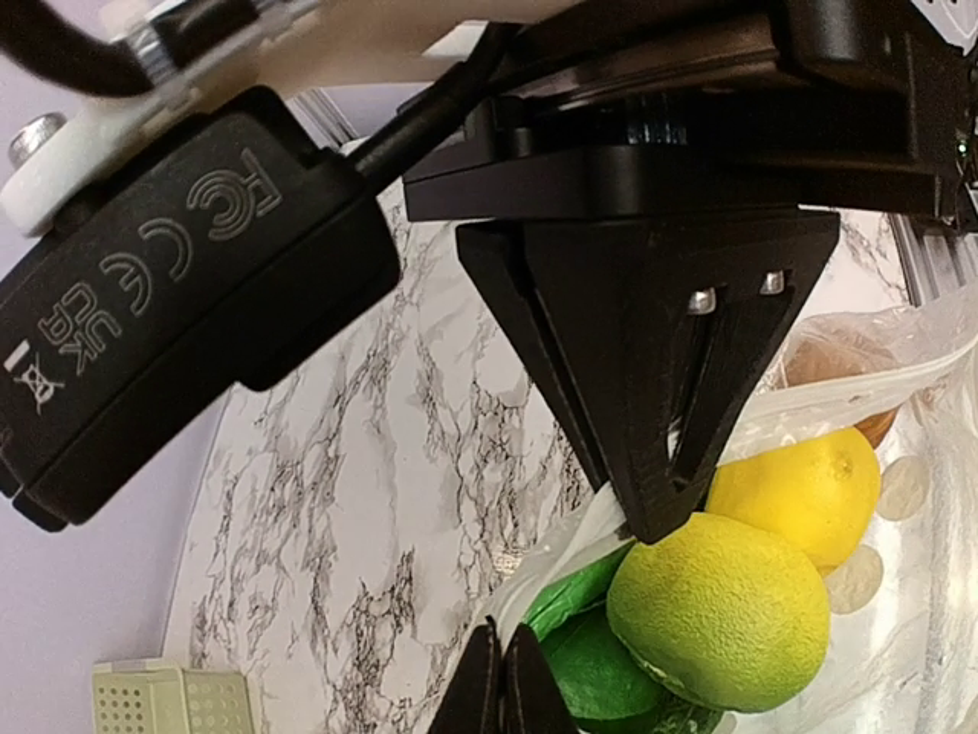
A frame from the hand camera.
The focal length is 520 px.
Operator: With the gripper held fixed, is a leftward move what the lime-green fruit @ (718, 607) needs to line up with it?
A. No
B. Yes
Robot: B
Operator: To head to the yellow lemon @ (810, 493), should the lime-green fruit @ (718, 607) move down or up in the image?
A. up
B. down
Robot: A
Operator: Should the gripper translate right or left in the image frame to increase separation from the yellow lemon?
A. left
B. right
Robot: A
